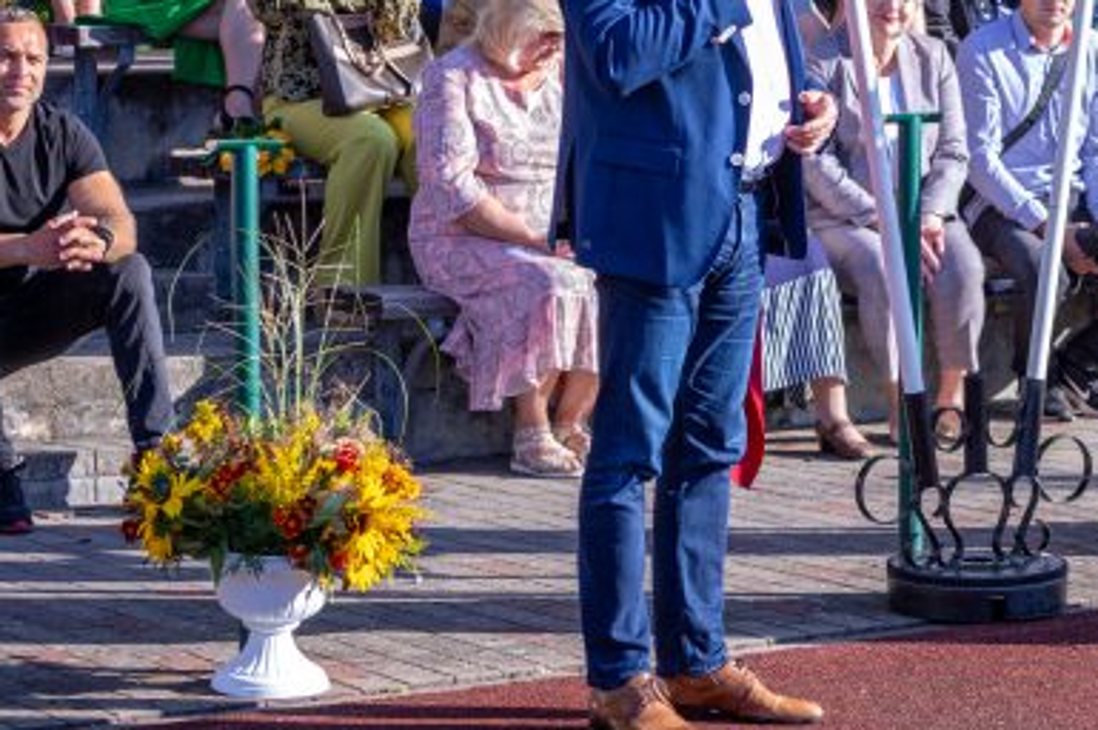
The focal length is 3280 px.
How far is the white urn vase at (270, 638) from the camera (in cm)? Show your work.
Opposite edges: (269, 556), (269, 702)
True size ~ 32.6 cm
Apparent size = 702 - 556 = 146 px
Distance from the camera = focal length * true size / apparent size = 3280 * 32.6 / 146 = 732.4 cm
